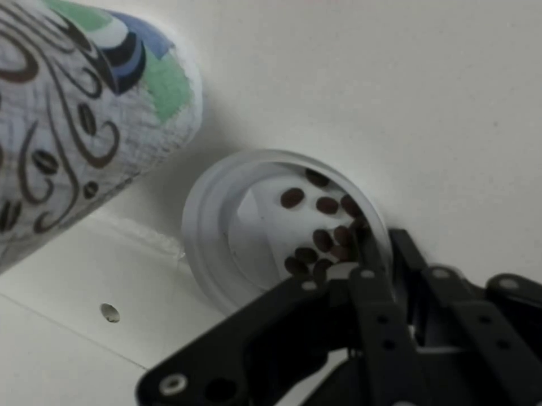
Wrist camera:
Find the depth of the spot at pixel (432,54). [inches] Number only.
5.4
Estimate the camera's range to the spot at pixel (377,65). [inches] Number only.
5.7
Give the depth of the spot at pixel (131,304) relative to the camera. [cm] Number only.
24.8
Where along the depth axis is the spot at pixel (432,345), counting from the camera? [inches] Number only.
4.6
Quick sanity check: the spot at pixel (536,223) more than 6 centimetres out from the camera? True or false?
True.
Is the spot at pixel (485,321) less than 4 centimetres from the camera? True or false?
False.
